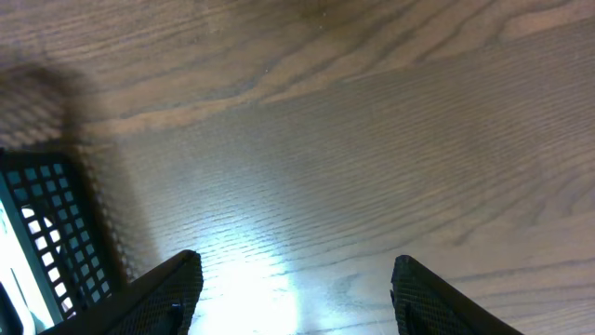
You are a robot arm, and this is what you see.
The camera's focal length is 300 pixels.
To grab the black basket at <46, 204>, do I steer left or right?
Left

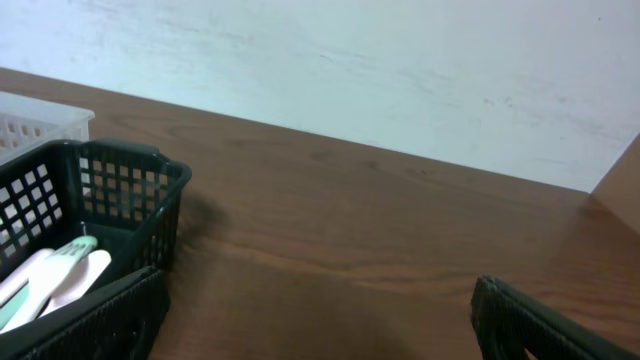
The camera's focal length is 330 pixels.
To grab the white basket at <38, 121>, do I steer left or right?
Left

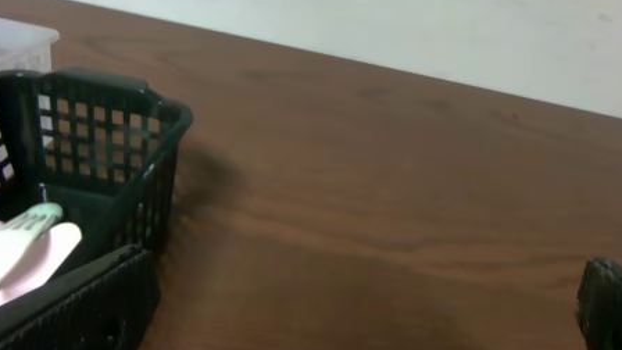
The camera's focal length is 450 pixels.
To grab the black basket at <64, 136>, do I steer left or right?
Left

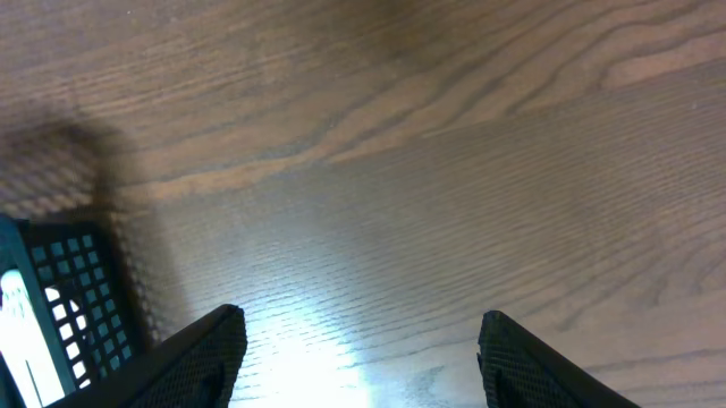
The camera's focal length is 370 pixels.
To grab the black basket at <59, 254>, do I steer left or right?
Left

